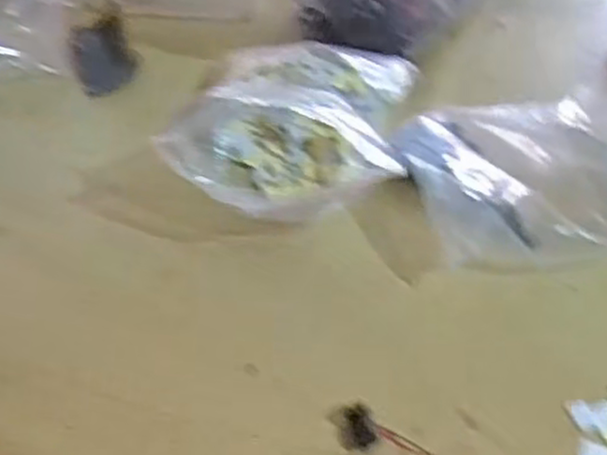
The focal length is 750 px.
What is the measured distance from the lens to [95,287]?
0.441 metres

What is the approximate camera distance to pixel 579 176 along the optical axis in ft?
1.496

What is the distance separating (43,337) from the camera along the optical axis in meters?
0.416

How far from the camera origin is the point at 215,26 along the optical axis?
2.011 ft

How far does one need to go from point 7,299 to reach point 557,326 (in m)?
0.311

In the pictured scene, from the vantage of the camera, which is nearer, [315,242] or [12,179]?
[315,242]

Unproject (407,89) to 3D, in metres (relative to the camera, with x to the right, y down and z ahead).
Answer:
(0.072, -0.096, 0.522)

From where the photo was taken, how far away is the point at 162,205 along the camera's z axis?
0.483 m

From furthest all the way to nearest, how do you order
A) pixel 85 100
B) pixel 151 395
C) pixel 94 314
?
pixel 85 100 → pixel 94 314 → pixel 151 395

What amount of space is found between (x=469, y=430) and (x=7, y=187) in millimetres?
329

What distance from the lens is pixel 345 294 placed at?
0.432m

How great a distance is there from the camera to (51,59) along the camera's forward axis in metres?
0.585

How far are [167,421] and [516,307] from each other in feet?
0.654

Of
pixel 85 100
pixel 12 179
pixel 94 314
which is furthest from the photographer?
pixel 85 100

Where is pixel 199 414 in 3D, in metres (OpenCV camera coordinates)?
(-0.053, 0.094, 0.380)

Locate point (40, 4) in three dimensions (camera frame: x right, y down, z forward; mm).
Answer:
(-220, -187, 636)

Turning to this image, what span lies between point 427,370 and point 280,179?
16.4 centimetres

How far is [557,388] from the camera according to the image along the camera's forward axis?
0.382 metres

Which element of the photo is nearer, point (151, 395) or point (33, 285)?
point (151, 395)

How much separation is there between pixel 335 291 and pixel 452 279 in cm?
6.8

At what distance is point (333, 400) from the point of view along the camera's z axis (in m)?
0.383

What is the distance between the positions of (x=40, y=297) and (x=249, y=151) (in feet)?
0.532

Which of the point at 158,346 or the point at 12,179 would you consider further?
the point at 12,179
